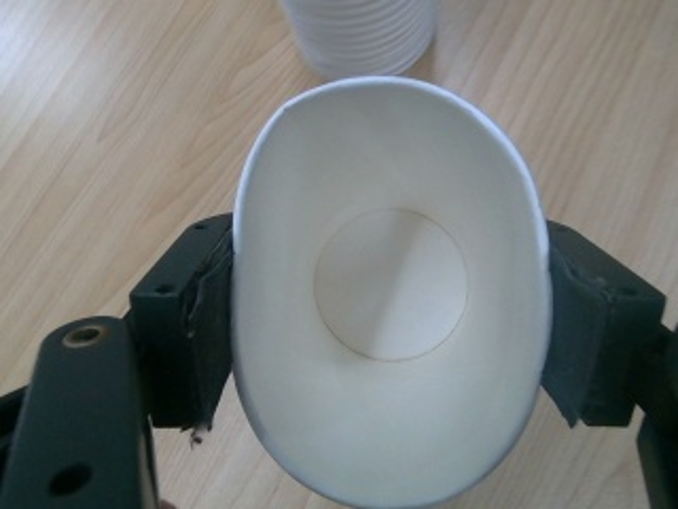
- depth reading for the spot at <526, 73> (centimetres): 21.5
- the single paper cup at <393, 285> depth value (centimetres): 12.7
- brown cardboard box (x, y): Can't see any brown cardboard box.
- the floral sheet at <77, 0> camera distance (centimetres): Not in the image.
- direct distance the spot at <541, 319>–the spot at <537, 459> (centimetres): 11.3
